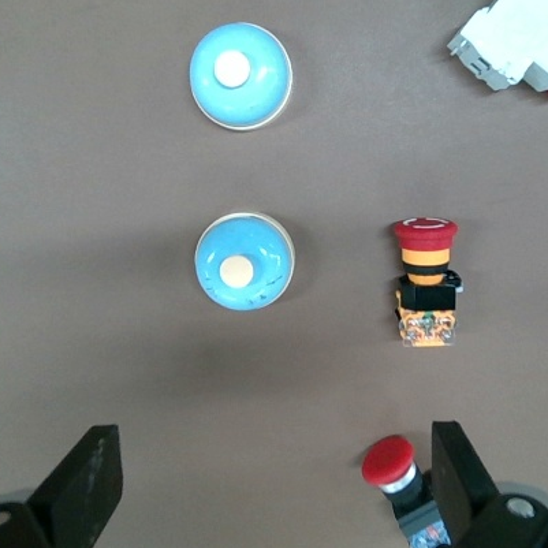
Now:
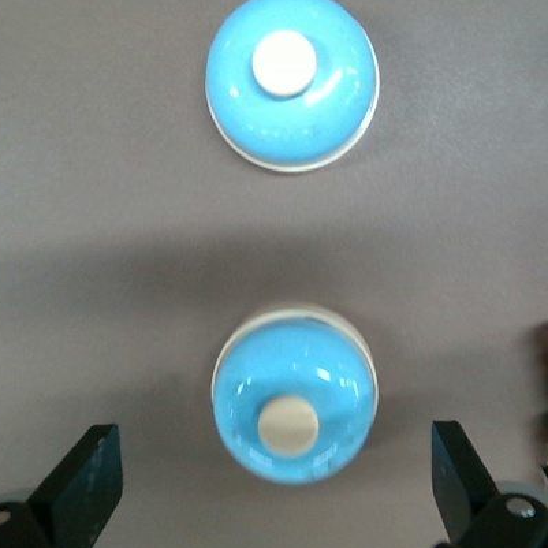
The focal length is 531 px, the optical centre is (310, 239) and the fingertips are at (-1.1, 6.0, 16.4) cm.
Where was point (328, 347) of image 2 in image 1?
[263, 233]
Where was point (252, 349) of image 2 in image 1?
[217, 231]
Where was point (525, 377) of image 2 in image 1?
[383, 255]
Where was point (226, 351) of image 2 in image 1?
[204, 235]
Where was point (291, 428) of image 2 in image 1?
[238, 272]
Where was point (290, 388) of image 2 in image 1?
[238, 252]
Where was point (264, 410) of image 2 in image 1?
[224, 263]
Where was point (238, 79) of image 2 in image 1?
[207, 76]
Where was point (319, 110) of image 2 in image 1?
[253, 94]
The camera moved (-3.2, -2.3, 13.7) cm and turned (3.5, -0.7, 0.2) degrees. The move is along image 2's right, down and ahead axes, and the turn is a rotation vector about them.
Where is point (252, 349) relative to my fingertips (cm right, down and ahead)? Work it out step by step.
In image 1: (217, 231)
Lens distortion: small
Without the rotation = (217, 231) rotated by (-3.5, 0.7, -0.2) degrees = (224, 264)
Shift in y = 264 − 349 = -85 px
Pixels from centre = 264 − 239 = 25 px
Depth = (focal length × move down − pixels from centre × move ahead) / shift = (531 × (-2.3) − 25 × 13.7) / (-85) = (-1221.3 − 342.5) / (-85) = -1563.8 / (-85) = 18.4 cm
Right of the camera = (x − centre x) × depth / focal length = (252 − 310) × 18.4 / 531 = -2.0 cm
Down from the camera = (y − centre y) × depth / focal length = (349 − 239) × 18.4 / 531 = 3.8 cm
Offset = (right, down, depth) − fingertips = (-2.0, 3.8, 18.4) − (-1.1, 6.0, 16.4) = (-0.9, -2.2, 2.0) cm
Between the fingers? no
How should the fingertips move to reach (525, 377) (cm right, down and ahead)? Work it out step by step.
In image 1: (383, 255)
Lens distortion: small
Without the rotation = (383, 255) rotated by (-3.5, 0.7, -0.2) degrees = (390, 287)
Shift in x = 390 − 525 = -135 px
Pixels from centre = 390 − 310 = 80 px
Depth = (focal length × move right − pixels from centre × move ahead) / shift = (531 × (-3.2) − 80 × 13.7) / (-135) = (-1699.2 − 1096) / (-135) = -2795.2 / (-135) = 20.7 cm
Right of the camera = (x − centre x) × depth / focal length = (525 − 310) × 20.7 / 531 = 8.4 cm
Down from the camera = (y − centre y) × depth / focal length = (377 − 239) × 20.7 / 531 = 5.4 cm
Offset = (right, down, depth) − fingertips = (8.4, 5.4, 20.7) − (-1.1, 6.0, 16.4) = (9.5, -0.6, 4.3) cm
Between the fingers? no
